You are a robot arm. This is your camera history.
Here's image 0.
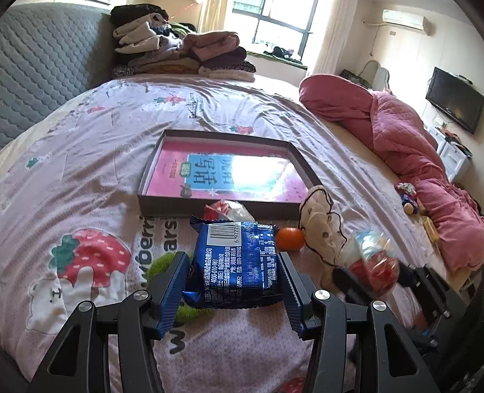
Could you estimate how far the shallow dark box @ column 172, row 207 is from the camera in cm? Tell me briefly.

Looks like 25.7 centimetres.

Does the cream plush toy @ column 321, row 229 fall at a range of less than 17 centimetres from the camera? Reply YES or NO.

NO

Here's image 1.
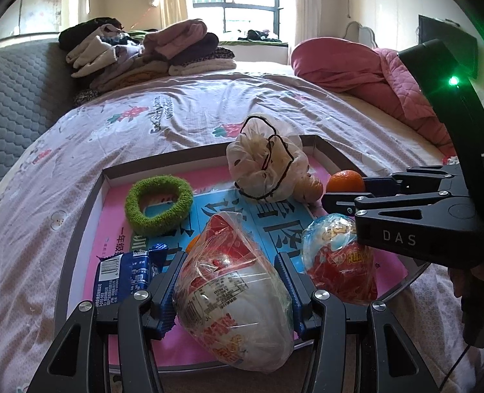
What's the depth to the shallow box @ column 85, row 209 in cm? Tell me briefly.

It's roughly 16.3 centimetres from the lens.

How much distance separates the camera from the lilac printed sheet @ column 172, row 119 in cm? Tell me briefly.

Close to 37.3 centimetres.

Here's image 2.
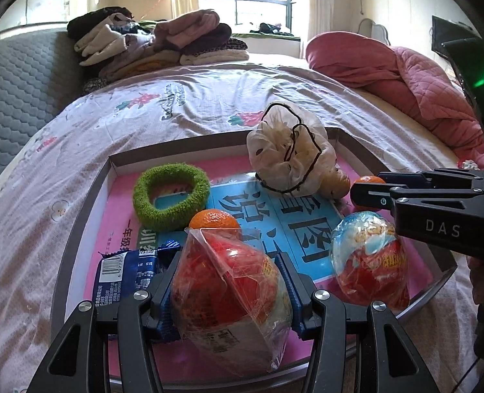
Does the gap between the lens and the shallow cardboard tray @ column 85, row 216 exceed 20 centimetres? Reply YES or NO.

NO

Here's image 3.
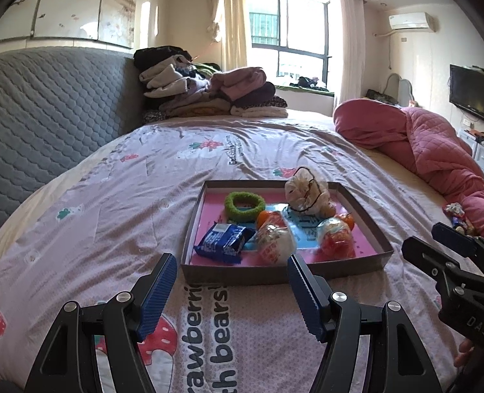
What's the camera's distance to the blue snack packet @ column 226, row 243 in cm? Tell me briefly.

It's 25.4 centimetres away.

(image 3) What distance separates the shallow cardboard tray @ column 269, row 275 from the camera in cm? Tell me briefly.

Around 22.2 centimetres.

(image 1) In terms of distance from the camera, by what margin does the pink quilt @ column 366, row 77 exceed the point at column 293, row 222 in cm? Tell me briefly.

I'd say 35.9 centimetres.

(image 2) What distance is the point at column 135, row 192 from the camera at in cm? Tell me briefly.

16.4 centimetres, roughly.

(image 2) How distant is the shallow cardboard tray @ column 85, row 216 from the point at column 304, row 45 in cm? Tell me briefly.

Somewhere around 306.1 centimetres.

